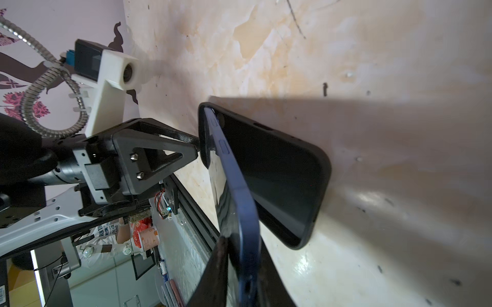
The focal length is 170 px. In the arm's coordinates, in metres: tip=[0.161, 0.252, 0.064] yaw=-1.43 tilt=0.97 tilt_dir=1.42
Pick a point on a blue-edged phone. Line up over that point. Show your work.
Blue-edged phone: at (234, 203)
Spot straight below the gripper: (290, 213)
Gap right in the picture: about 0.016 m, after correcting for the viewing angle (in raw pixels, the point is left of the landing spot)
Gap up in the picture: about 0.035 m
Picture right, in the arm's axes = (cos(yaw), sin(yaw)) = (cos(-1.43), sin(-1.43)) = (0.140, -0.990)
Picture up, in the arm's axes = (-sin(yaw), cos(yaw)) = (0.990, 0.140)
Move = gap right * picture right + gap up * picture up = 0.016 * (0.140, -0.990) + 0.035 * (0.990, 0.140) = (0.037, -0.011) m
Target = tip + move = (0.161, 0.252) + (0.037, -0.011) = (0.198, 0.241) m
Length of the move = sqrt(0.037^2 + (-0.011)^2) = 0.039 m
Lined up before the move (within 0.02 m)? 0.039 >= 0.02, so no
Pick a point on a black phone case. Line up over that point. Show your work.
Black phone case: at (277, 228)
Spot straight below the gripper: (290, 213)
Gap right in the picture: about -0.011 m
Gap up in the picture: about -0.019 m
Picture right, in the arm's axes = (cos(yaw), sin(yaw)) = (cos(-1.43), sin(-1.43)) = (0.140, -0.990)
Picture up, in the arm's axes = (-sin(yaw), cos(yaw)) = (0.990, 0.140)
Move = gap right * picture right + gap up * picture up = -0.011 * (0.140, -0.990) + (-0.019) * (0.990, 0.140) = (-0.020, 0.008) m
Target = tip + move = (0.161, 0.252) + (-0.020, 0.008) = (0.141, 0.260) m
Length of the move = sqrt((-0.020)^2 + 0.008^2) = 0.022 m
Lined up before the move (within 0.02 m)? 0.022 >= 0.02, so no
